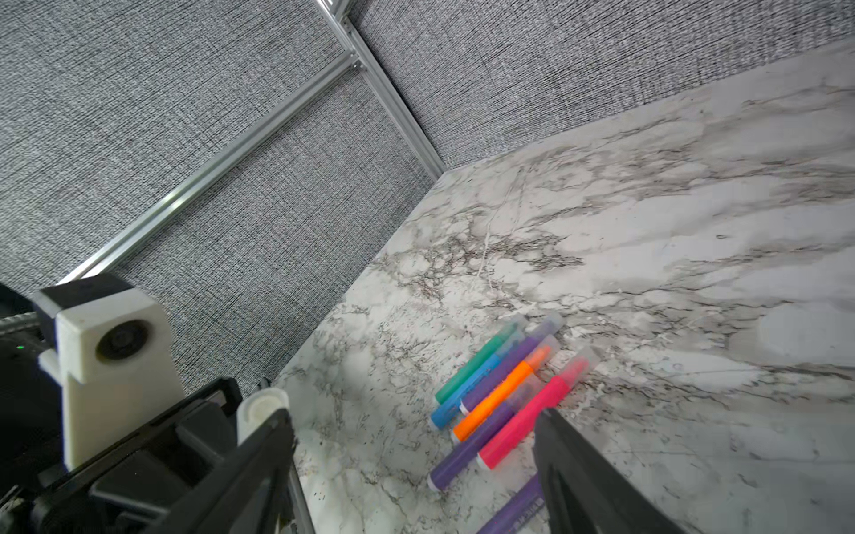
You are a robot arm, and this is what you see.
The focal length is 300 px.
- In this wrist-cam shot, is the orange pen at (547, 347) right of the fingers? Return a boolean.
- true
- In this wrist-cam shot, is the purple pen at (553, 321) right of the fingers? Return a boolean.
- true
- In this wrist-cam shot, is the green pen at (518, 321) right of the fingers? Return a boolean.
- true
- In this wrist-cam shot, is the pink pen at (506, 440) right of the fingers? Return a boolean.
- true
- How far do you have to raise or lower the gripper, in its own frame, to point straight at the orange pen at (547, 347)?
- The gripper's vertical error to the orange pen at (547, 347), expressed in its own frame, is 11.1 centimetres down.
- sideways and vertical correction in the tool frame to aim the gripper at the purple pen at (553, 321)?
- The in-plane displacement from the gripper axis to the purple pen at (553, 321) amounts to 13.6 centimetres right and 9.8 centimetres down.
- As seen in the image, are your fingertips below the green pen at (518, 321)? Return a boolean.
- True.
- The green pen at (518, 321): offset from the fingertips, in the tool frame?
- The TCP reaches the green pen at (518, 321) after a tool-frame translation of 11.1 centimetres right, 11.8 centimetres down and 20.8 centimetres forward.
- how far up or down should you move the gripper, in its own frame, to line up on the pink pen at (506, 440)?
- In the tool frame, the up-or-down offset from the tool line to the pink pen at (506, 440) is 15.2 centimetres down.
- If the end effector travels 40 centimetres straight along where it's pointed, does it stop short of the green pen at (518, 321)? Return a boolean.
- false
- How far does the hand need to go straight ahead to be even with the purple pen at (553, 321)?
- In the gripper's forward direction, the gap from the tips to the purple pen at (553, 321) measures 18.1 centimetres.
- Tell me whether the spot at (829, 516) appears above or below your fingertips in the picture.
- The spot at (829, 516) appears below the fingertips in the picture.
